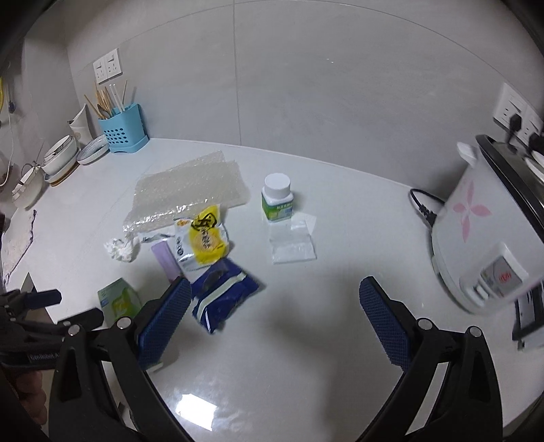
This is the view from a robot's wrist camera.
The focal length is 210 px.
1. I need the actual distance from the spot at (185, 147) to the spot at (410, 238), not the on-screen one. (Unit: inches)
21
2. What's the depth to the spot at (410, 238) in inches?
12
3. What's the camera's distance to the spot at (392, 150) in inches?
14
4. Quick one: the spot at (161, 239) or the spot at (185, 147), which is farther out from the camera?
spot at (185, 147)
